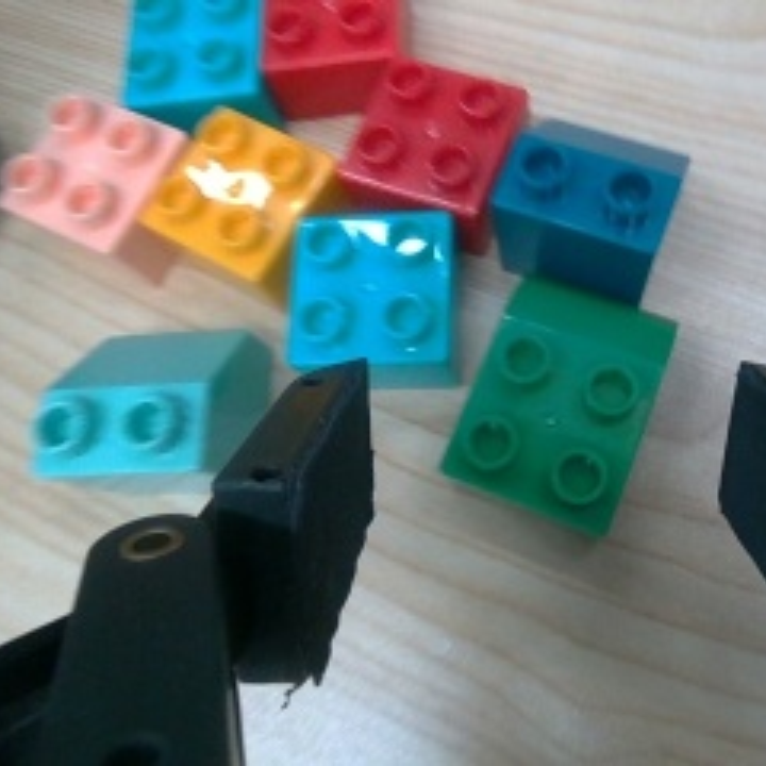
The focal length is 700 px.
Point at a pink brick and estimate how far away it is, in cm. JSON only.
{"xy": [87, 177], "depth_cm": 14.6}
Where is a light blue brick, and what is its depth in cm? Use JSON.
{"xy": [375, 295], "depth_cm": 13.5}
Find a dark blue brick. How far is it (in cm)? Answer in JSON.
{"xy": [595, 189], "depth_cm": 12.8}
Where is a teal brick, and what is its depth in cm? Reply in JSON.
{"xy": [148, 403], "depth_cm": 12.0}
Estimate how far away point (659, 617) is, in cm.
13.2
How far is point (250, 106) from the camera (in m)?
0.156
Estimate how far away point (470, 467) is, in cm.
12.4
